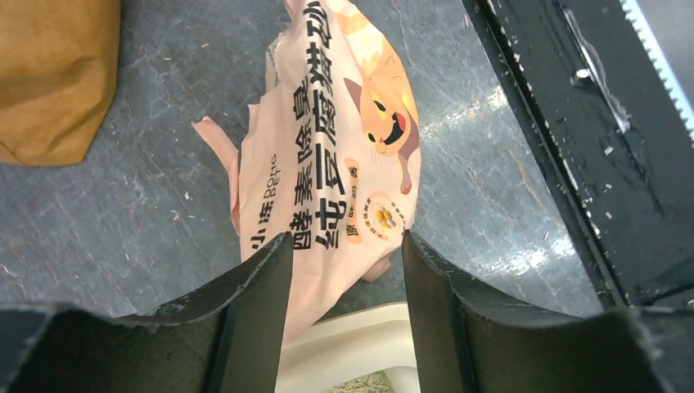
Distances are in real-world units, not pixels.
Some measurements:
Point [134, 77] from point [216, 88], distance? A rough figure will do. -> Around 0.10 metres
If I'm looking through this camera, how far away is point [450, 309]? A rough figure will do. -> Around 0.08 metres
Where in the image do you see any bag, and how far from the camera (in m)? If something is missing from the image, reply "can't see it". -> [326, 156], 0.20 metres
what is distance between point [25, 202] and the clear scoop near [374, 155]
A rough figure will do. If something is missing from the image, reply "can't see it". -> can't see it
